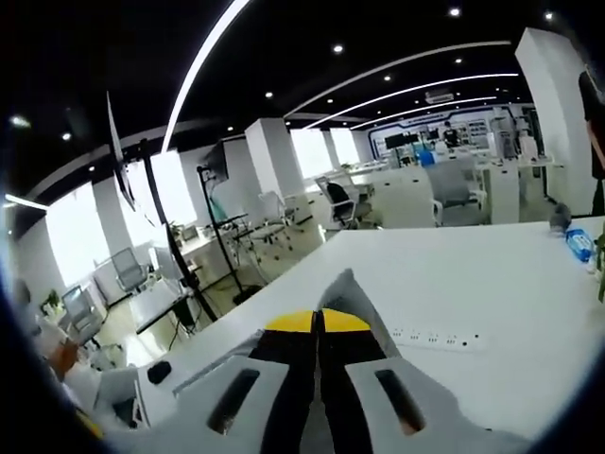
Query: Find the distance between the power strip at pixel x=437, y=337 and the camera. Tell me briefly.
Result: Depth: 0.31m.
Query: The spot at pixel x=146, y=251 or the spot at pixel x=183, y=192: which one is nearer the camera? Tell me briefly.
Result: The closer one is the spot at pixel x=146, y=251.
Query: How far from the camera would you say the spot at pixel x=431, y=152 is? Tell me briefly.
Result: Its depth is about 2.61m.
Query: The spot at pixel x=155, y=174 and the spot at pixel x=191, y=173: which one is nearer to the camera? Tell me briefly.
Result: Closer: the spot at pixel x=155, y=174
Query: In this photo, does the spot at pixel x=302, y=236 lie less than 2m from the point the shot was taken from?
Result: nope
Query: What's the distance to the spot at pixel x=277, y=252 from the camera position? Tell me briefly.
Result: Depth: 3.36m.
